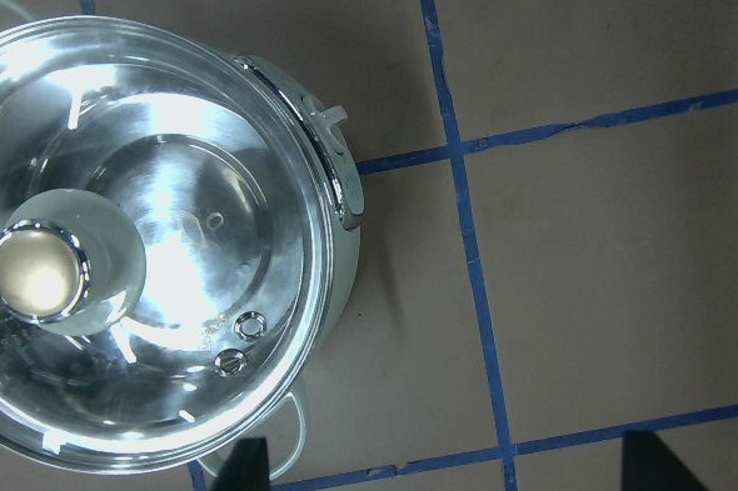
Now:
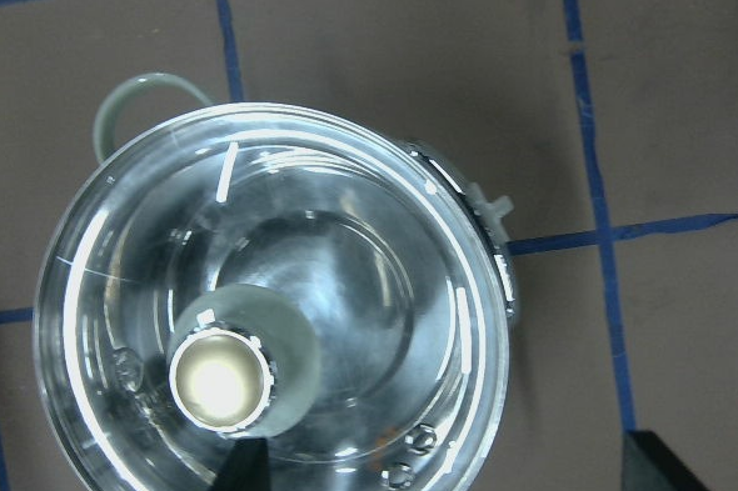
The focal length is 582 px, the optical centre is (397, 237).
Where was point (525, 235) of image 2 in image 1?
[382, 153]
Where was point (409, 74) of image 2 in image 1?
[262, 0]
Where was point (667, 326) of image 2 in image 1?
[515, 232]
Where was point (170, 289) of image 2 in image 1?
hidden
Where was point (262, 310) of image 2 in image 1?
[83, 212]
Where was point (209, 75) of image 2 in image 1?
[63, 7]
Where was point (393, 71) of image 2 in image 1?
out of view
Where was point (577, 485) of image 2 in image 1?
[442, 382]
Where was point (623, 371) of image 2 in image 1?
[478, 275]
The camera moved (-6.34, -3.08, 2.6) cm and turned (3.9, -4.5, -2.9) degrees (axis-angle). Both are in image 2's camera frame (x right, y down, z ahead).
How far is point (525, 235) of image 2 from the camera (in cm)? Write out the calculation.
Match in image 1: (382, 153)
Lens distortion: small
Corrected for the turn = (382, 153) rotated by (-3.9, 4.5, 2.9) degrees = (431, 194)
Disparity in x = 431 - 525 = -94 px
Pixels from centre = 431 - 397 = 34 px
Depth = (focal length · move right - pixels from centre · move ahead) / disparity = (582 · (-6.34) - 34 · 2.6) / (-94) = (-3689.88 - 88.4) / (-94) = -3778.28 / (-94) = 40.2 cm
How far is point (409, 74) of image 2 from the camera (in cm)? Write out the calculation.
Match in image 1: (262, 0)
Lens distortion: small
Corrected for the turn = (262, 0) rotated by (-3.9, 4.5, 2.9) degrees = (323, 43)
Disparity in x = 323 - 409 = -86 px
Pixels from centre = 323 - 397 = -74 px
Depth = (focal length · move right - pixels from centre · move ahead) / disparity = (582 · (-6.34) - (-74) · 2.6) / (-86) = (-3689.88 - (-192.4)) / (-86) = -3497.48 / (-86) = 40.7 cm
